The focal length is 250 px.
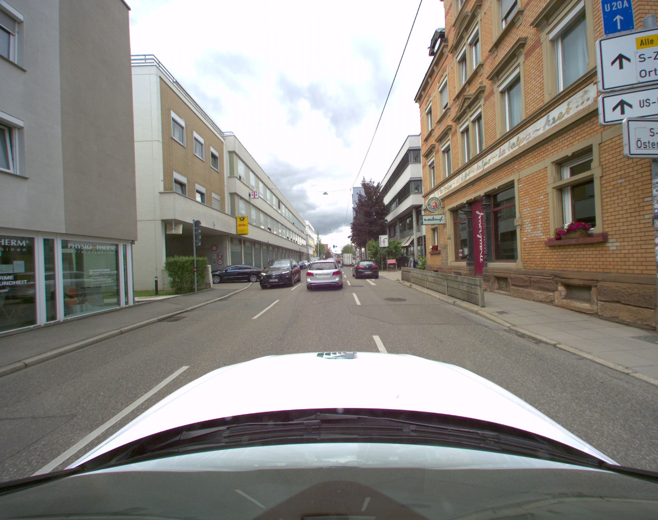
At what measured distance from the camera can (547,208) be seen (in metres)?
6.64

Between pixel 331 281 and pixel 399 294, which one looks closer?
pixel 399 294

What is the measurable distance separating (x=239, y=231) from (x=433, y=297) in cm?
1905

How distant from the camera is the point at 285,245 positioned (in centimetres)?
4485

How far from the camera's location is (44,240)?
677 cm

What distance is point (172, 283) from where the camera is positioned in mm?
14364

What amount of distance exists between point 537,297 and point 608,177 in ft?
10.9

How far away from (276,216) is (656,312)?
1522 inches

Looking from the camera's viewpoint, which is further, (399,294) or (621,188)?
(399,294)

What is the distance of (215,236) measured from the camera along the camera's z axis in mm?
23144

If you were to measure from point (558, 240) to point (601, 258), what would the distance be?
101cm

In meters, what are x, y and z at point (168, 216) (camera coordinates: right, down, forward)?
(-9.61, -2.40, 14.29)

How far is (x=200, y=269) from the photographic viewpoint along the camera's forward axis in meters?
13.3

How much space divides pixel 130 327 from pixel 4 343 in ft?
6.69

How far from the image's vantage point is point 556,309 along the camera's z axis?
19.9 ft

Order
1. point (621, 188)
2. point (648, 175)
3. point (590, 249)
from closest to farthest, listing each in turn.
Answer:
point (648, 175)
point (621, 188)
point (590, 249)

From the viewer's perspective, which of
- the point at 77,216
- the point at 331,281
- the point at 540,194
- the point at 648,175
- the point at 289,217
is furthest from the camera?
the point at 289,217

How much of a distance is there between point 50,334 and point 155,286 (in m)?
6.77

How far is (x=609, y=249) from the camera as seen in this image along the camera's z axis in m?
5.17

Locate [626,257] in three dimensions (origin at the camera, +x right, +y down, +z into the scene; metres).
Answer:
(5.82, -0.02, 4.89)

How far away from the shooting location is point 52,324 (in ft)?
20.8

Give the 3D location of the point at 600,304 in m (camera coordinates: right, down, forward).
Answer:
(5.74, 0.97, 5.30)

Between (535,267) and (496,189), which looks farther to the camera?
(496,189)
